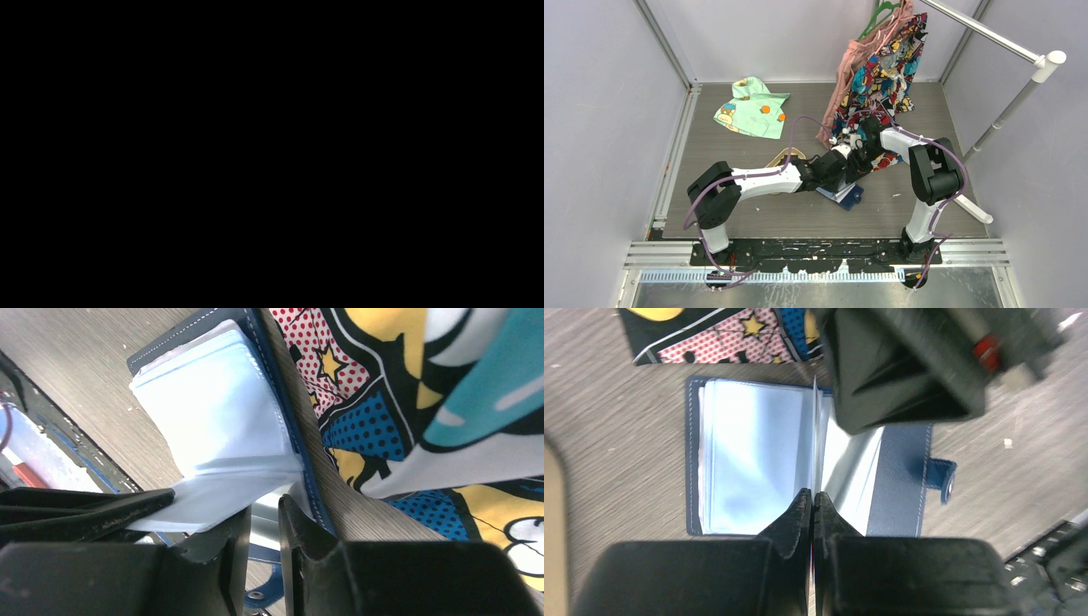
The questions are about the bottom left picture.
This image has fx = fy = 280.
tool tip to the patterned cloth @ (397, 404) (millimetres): 89
